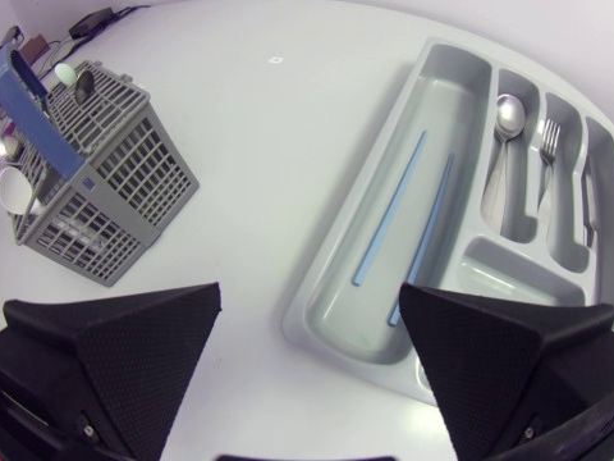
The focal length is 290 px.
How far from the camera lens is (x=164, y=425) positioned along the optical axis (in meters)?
0.06

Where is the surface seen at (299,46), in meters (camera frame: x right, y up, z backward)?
(-0.012, 0.273, -0.372)

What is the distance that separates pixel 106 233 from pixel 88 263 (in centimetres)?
3.5

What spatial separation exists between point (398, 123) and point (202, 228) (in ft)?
0.65

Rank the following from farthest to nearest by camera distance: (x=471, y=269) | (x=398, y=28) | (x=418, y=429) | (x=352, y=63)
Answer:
(x=398, y=28)
(x=352, y=63)
(x=471, y=269)
(x=418, y=429)

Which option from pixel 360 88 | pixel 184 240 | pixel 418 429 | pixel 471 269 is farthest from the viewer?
pixel 360 88

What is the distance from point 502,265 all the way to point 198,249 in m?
0.25

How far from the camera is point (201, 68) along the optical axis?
0.38m

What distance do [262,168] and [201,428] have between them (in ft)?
0.79

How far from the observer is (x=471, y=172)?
20.9cm

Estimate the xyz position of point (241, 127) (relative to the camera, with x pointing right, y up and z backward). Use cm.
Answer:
(-7.4, 11.5, -30.6)

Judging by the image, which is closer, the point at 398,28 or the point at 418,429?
the point at 418,429

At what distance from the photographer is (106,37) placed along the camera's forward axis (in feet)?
1.88

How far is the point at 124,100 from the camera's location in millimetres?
170

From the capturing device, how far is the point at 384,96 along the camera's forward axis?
12.13 inches

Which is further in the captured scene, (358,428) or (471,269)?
(471,269)

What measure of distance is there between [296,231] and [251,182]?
0.226 feet

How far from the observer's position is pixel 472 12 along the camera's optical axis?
0.35 metres

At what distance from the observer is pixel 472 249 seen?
0.620 ft

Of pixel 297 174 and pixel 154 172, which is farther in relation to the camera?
pixel 297 174

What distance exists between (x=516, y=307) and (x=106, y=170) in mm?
231

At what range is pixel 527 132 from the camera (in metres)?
0.24

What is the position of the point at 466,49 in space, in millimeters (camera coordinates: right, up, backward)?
(189, 213, -257)
